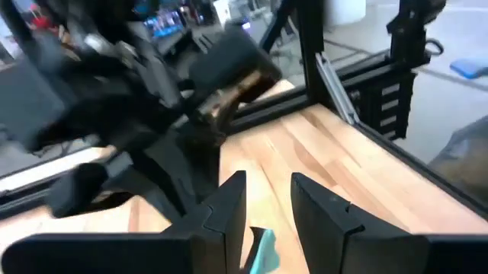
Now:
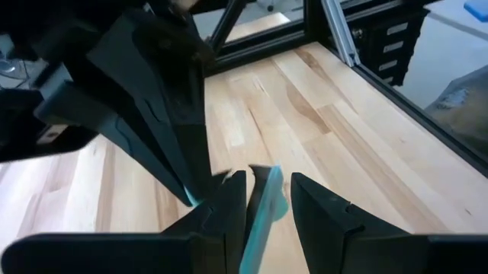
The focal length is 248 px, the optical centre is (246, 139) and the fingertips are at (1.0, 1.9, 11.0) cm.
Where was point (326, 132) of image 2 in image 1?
[333, 185]
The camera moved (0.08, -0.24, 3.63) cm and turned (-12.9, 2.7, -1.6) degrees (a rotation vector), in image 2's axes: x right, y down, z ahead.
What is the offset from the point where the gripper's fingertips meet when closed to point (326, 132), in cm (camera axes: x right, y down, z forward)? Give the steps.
Match in image 1: (333, 185)
Lens distortion: small
Corrected for the turn = (333, 185) rotated by (12.9, -2.7, 1.6) degrees = (318, 131)
Parallax in x = 318 - 326 = -8 px, too small to triangulate
Depth by eye ≈ 32.7 cm
Right of the camera ≈ 10.7 cm
Down from the camera ≈ -0.9 cm
From the fingertips = (right, down, depth) - fingertips = (10.7, -0.9, 32.7) - (1.0, 1.9, 11.0) = (9.7, -2.8, 21.7) cm
Between the fingers? no
